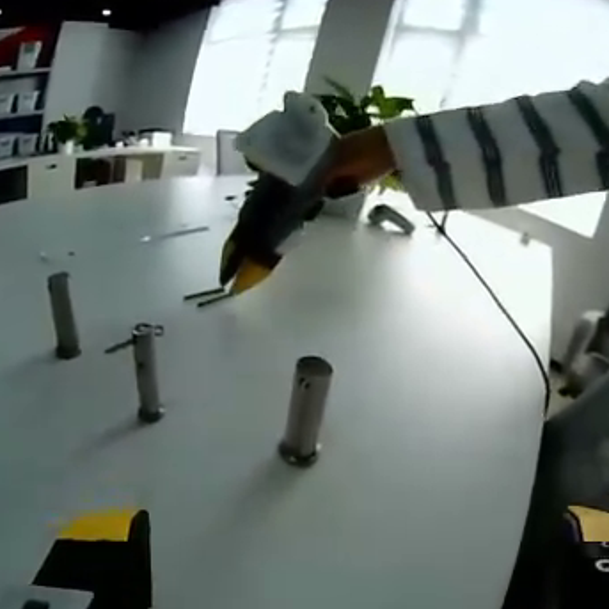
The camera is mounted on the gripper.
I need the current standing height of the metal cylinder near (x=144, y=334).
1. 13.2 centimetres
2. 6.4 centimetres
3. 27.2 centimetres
2. 6.4 centimetres
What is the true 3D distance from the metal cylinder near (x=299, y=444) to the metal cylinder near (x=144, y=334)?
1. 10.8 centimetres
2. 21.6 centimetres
1. 10.8 centimetres
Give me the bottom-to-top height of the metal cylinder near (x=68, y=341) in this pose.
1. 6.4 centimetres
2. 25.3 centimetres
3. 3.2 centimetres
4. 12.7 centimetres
1. 6.4 centimetres
